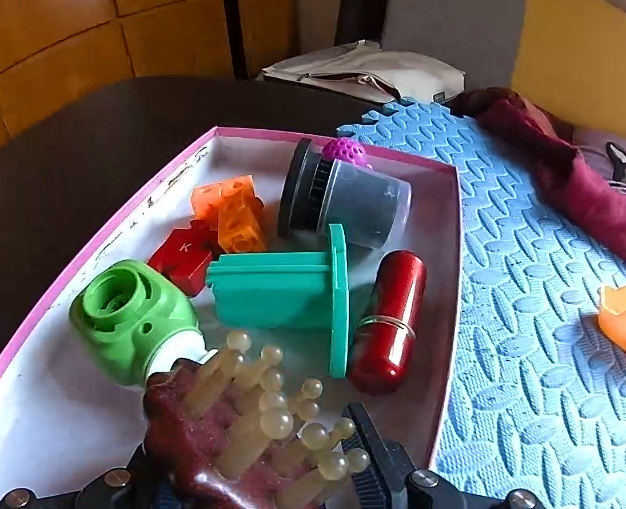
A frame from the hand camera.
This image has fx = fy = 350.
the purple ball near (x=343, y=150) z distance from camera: 204 millimetres
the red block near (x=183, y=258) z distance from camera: 177 millimetres
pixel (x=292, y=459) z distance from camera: 72 millimetres
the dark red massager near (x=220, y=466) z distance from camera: 65 millimetres
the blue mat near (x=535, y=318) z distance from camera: 177 millimetres
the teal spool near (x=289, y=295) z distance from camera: 140 millimetres
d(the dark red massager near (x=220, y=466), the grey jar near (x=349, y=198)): 138 millimetres
